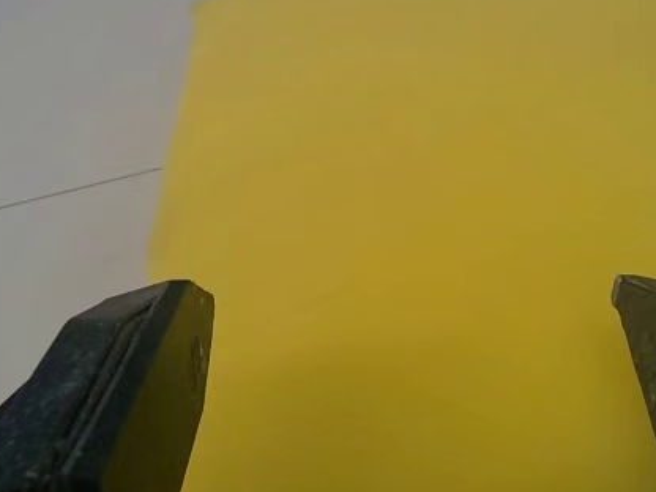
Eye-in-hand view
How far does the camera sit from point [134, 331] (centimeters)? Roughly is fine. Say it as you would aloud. seven centimetres
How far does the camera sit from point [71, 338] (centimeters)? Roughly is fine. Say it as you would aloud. seven centimetres
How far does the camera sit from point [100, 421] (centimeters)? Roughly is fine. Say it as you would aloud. six centimetres
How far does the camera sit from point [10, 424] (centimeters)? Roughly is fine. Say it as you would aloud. six centimetres
